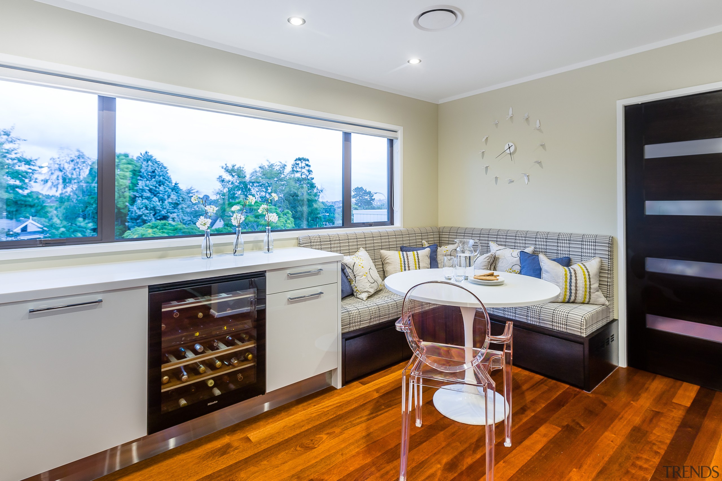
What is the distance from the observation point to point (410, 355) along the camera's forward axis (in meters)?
3.08

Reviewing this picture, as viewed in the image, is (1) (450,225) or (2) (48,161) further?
(1) (450,225)

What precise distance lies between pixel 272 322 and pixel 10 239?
4.99 ft

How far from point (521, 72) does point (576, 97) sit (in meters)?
0.52

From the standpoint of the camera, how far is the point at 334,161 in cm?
351

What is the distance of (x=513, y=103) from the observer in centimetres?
352

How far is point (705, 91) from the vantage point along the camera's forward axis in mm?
2490

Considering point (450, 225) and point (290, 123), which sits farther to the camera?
point (450, 225)

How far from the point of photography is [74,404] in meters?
1.66

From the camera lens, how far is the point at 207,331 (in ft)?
6.78

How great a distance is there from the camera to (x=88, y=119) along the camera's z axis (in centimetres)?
226

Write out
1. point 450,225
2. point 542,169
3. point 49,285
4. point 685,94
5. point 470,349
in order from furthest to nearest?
point 450,225 > point 542,169 > point 685,94 > point 470,349 > point 49,285

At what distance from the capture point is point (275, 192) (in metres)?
3.13

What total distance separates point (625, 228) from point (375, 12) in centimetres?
244

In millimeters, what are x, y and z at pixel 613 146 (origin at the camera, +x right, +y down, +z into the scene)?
(1995, -740, 2914)

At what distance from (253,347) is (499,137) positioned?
298 cm

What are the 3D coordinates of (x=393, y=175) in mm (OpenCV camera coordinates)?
(339, -692, 3916)

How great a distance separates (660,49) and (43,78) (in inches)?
158

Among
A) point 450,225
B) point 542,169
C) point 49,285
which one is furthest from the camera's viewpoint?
point 450,225

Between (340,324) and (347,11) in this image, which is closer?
(347,11)

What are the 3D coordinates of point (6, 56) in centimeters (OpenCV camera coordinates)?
(-185, -96, 193)

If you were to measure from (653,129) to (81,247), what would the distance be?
3.92 m

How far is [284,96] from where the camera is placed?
9.77ft
